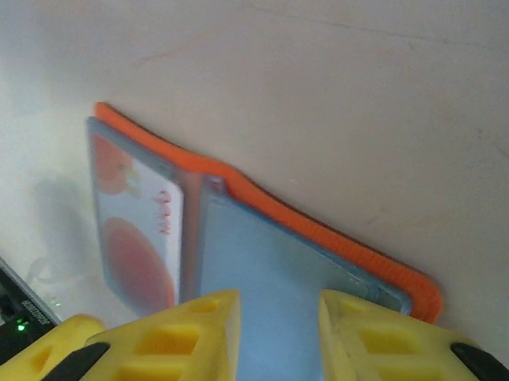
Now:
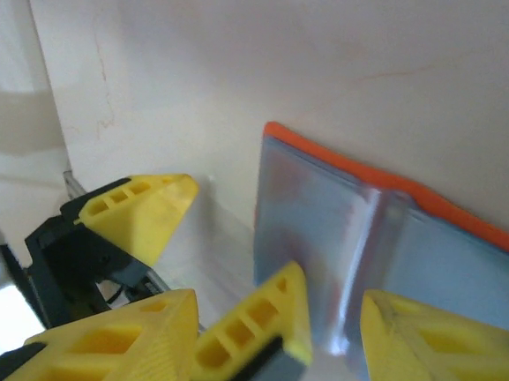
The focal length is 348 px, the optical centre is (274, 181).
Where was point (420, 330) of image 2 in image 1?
on the gripper
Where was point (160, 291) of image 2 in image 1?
[38, 308]
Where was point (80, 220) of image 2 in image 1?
out of view
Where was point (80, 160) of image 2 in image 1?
out of view
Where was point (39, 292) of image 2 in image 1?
out of view
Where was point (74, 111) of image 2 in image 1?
out of view
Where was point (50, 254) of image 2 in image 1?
out of view
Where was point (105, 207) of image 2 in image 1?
out of view
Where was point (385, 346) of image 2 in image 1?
on the gripper
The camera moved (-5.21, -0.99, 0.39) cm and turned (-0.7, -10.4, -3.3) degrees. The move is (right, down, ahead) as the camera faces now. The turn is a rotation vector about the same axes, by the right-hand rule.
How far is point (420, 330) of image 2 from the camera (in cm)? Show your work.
Same point in image 1: it moves with the camera, so can't triangulate
Estimated depth ≈ 7.0 cm
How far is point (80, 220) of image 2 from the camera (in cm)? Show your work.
Same point in image 1: out of view, so can't triangulate
Estimated depth ≈ 17.8 cm
